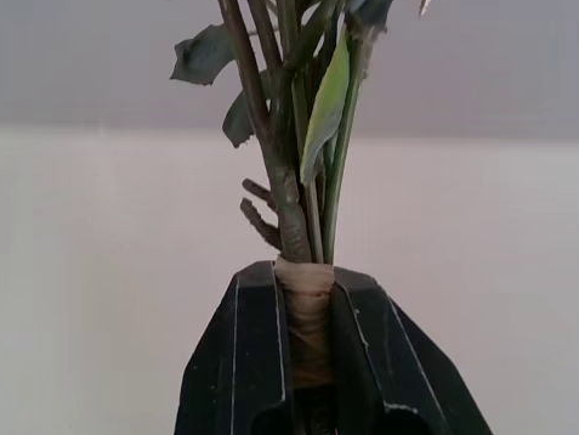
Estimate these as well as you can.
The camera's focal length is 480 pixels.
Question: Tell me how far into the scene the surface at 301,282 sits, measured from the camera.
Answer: 0.083 m

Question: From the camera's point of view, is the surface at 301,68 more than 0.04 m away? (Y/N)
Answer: Y

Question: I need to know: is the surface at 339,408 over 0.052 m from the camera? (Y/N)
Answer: Y

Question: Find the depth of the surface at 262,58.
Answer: 0.088 m

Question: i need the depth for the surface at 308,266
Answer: 0.086 m

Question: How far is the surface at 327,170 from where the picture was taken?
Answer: 0.089 m

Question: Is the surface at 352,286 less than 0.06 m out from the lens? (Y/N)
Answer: N

